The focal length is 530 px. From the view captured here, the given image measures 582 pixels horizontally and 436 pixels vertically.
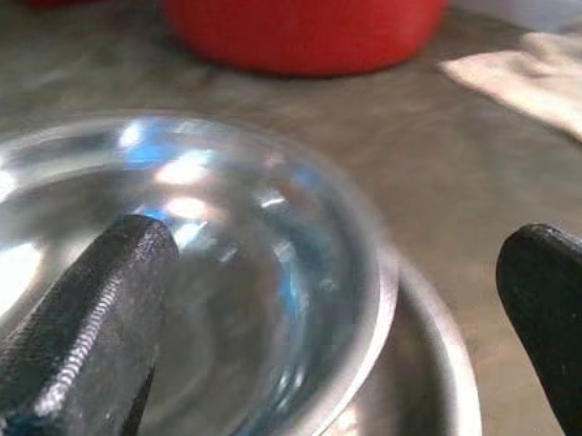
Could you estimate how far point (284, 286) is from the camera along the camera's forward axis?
17.7cm

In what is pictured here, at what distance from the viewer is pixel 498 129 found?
32.8cm

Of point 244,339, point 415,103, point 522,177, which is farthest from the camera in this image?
point 415,103

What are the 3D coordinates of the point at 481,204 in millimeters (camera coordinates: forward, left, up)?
(266, -96, 7)

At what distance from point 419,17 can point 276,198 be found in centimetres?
23.5

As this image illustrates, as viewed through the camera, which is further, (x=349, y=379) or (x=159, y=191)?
(x=159, y=191)

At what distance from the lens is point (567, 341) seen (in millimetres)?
80

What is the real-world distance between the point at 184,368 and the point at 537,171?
22.4cm

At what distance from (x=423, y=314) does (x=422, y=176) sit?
0.128 meters

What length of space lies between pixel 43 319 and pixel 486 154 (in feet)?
0.932

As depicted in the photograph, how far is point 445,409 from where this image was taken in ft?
0.467

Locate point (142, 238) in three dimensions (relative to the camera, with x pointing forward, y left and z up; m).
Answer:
(0.085, 0.024, -0.003)

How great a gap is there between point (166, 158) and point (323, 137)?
131 mm

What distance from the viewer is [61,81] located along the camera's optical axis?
350 mm

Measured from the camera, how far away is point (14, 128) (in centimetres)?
30.2

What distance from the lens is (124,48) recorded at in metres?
0.398

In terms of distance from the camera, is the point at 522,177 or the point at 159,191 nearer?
the point at 159,191

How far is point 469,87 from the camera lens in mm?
373

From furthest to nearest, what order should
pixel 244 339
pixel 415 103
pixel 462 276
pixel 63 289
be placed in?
1. pixel 415 103
2. pixel 462 276
3. pixel 244 339
4. pixel 63 289

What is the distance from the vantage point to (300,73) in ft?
1.163

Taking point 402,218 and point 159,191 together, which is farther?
point 402,218

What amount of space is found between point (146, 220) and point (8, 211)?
0.382 feet

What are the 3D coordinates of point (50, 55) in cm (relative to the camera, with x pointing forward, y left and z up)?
(38.3, 17.9, 12.1)
